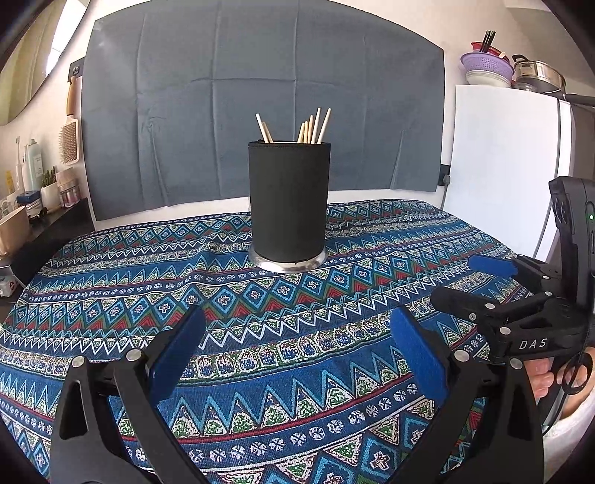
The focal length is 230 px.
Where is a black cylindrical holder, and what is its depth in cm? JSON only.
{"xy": [288, 201], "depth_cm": 27.0}
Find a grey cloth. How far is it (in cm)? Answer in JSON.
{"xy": [260, 92], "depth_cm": 47.0}
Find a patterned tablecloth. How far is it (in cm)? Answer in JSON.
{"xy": [260, 317], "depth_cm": 23.0}
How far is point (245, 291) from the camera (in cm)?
26.6
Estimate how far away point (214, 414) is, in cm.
12.9
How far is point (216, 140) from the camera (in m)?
0.495
